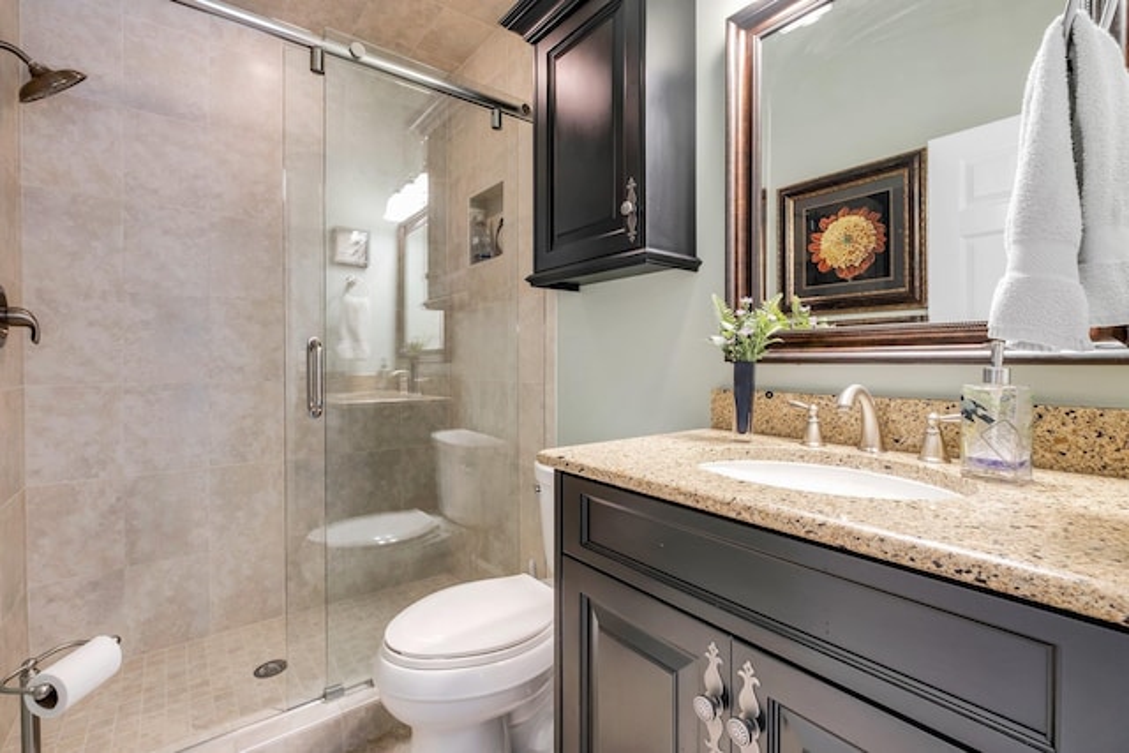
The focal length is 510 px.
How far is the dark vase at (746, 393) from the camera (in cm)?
114.8
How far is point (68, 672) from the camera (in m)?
0.938
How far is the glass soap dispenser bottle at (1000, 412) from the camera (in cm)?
77.0
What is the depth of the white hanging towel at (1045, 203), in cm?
60.3
